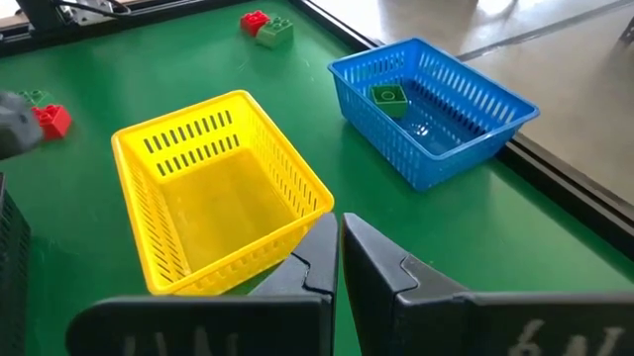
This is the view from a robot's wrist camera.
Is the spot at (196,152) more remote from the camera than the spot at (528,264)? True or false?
True
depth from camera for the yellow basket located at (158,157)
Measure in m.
The picture puts the yellow basket located at (158,157) at a depth of 0.27m.
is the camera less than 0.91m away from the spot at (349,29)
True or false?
True
